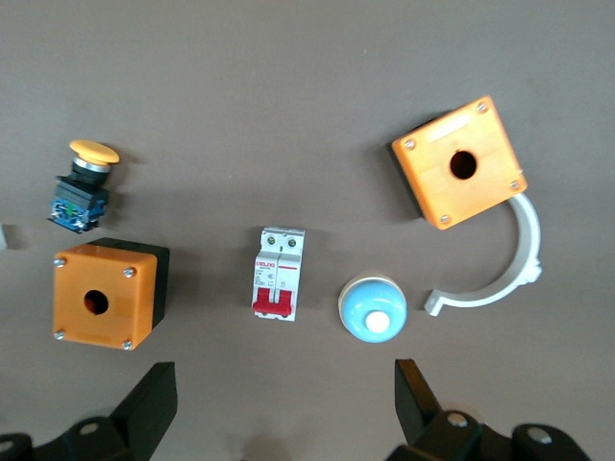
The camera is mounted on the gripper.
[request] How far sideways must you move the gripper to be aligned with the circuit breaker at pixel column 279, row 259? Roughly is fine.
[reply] left 12 mm
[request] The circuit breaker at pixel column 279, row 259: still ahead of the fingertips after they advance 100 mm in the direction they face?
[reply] yes
